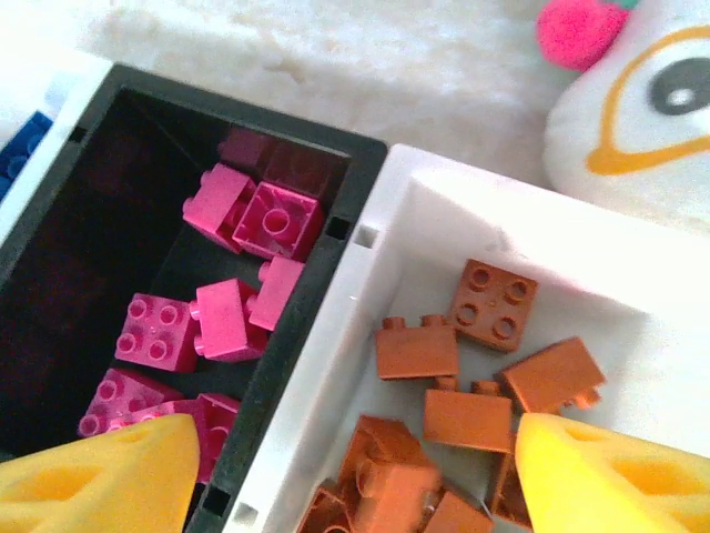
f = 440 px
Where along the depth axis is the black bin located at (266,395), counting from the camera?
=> 131 mm
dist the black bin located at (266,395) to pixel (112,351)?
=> 124 mm
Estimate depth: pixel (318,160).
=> 160 mm
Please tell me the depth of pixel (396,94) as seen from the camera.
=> 244 mm
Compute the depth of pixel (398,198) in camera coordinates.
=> 141 mm
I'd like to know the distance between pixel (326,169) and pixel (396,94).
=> 105 mm
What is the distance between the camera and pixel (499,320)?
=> 180 mm
